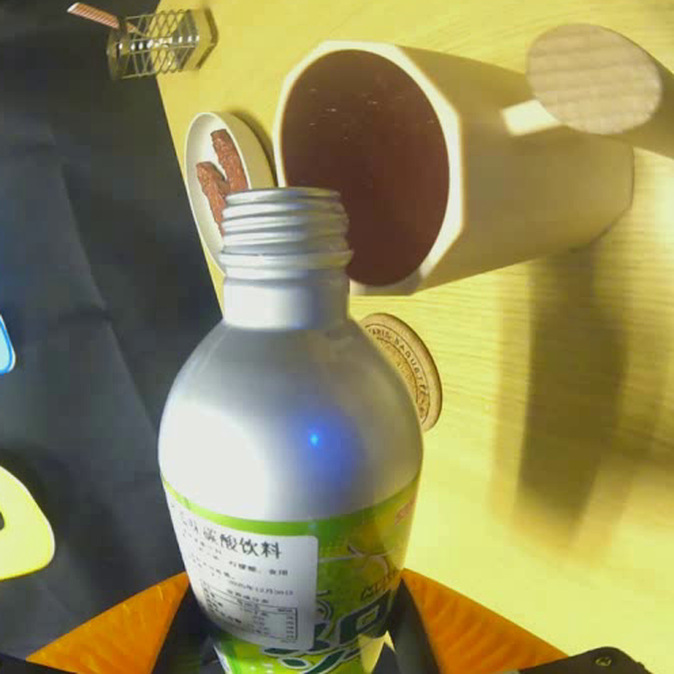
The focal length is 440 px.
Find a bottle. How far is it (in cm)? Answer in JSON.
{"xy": [289, 426], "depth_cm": 8.2}
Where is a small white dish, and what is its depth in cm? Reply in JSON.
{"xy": [198, 137], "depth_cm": 39.9}
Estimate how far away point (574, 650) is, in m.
0.239
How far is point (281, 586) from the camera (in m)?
0.093
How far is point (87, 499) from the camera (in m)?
0.687
